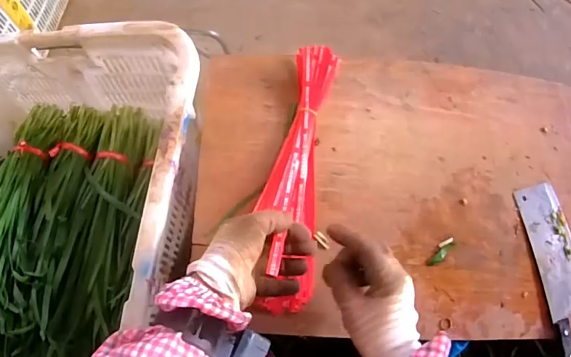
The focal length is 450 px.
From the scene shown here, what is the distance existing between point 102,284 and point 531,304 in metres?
0.587

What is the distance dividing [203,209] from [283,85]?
0.642ft

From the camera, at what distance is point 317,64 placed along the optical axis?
0.564 m

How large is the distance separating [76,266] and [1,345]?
17.7 centimetres

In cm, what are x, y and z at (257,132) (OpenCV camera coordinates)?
(-3.4, -5.8, 56.3)

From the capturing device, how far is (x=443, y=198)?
0.532 metres

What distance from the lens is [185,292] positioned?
33.3cm

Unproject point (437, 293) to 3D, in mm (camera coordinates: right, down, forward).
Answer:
(184, 129, 498)

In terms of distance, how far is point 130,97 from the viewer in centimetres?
69.4

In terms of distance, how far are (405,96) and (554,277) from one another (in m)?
0.304

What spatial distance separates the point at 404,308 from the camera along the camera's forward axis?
380mm

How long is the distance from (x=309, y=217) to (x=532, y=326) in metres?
0.321

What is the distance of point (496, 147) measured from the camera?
1.825ft

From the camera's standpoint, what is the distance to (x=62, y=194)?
63.6cm

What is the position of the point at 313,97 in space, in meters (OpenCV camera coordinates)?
(0.037, -0.103, 0.563)

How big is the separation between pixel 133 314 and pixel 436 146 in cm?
41.7

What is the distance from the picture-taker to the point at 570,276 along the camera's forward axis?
0.493 meters

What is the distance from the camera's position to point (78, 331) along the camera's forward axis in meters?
0.549
